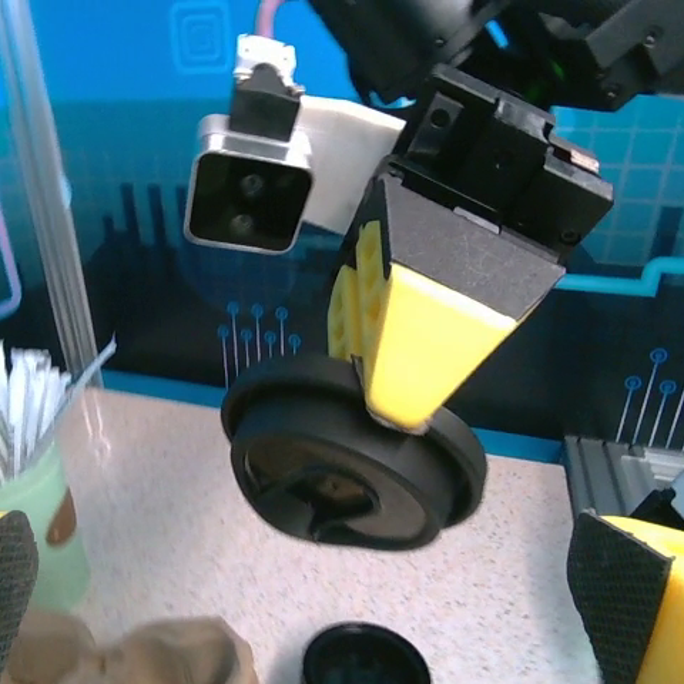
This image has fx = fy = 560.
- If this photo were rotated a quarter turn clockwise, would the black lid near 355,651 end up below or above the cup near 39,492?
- below
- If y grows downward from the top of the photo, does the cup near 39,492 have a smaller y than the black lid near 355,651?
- yes
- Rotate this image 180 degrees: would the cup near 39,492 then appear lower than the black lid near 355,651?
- yes
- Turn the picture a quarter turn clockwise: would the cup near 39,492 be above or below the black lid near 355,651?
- above
